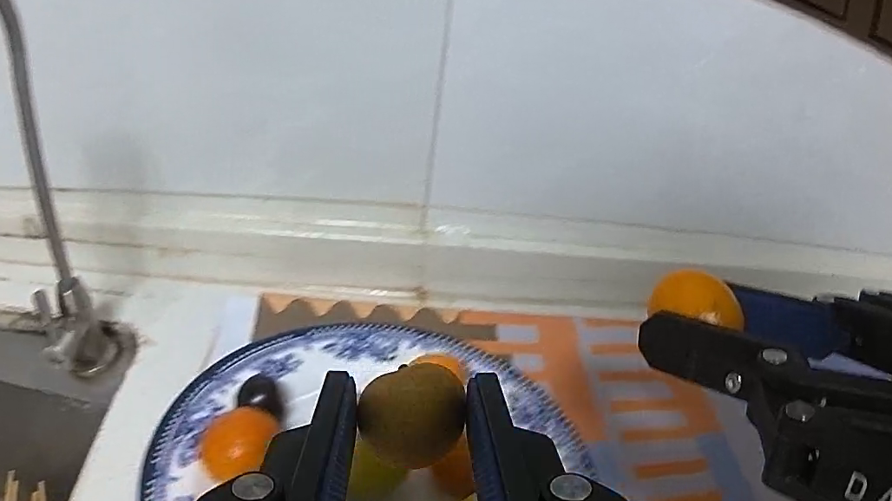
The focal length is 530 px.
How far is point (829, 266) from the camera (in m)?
0.38
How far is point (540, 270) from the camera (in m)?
0.37
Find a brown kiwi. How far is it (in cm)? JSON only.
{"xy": [409, 408], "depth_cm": 11.3}
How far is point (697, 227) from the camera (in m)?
0.37
